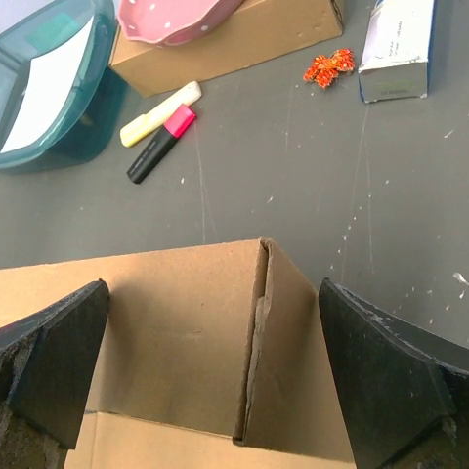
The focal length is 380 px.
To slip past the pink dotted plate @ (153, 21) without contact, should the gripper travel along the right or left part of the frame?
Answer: right
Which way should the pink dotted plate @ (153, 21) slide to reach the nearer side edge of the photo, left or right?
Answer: left
